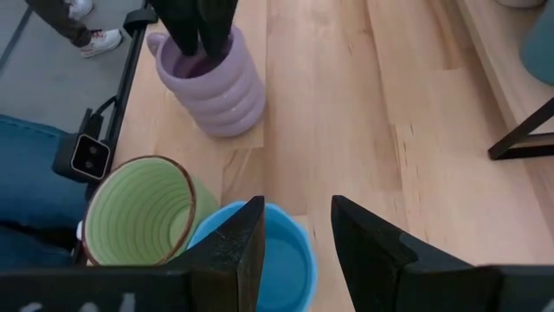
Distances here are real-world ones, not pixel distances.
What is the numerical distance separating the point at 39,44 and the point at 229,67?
2384 mm

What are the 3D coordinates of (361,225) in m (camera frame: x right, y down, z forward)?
(0.024, 0.019, 0.079)

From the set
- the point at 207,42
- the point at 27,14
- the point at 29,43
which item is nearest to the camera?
the point at 207,42

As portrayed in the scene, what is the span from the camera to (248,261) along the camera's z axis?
6.9 centimetres

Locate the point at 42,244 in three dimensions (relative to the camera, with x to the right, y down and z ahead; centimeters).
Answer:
(-40.3, 15.0, 48.3)

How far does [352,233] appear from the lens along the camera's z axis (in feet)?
0.280

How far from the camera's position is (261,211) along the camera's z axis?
9.1 cm

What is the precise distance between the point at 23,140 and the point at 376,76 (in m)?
0.646

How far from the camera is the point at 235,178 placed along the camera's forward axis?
1.019 feet

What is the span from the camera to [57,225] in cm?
50.0

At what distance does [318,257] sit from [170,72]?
22.5cm

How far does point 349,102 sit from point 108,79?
172.4 cm

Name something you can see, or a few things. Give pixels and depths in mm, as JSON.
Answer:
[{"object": "blue mug", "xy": [287, 262], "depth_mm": 263}]

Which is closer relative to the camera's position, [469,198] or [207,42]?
[207,42]

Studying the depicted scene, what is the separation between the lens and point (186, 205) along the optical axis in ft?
0.938

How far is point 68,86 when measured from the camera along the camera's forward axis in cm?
167.3

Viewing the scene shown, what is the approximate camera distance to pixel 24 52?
6.218 ft

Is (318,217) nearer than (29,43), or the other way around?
(318,217)
